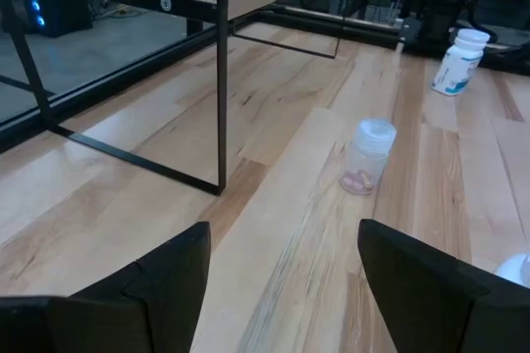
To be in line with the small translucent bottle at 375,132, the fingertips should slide 8.7 centimetres right.
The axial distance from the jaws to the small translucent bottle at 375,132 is 15.9 centimetres.
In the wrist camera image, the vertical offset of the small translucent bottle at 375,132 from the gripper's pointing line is 0.4 centimetres up.
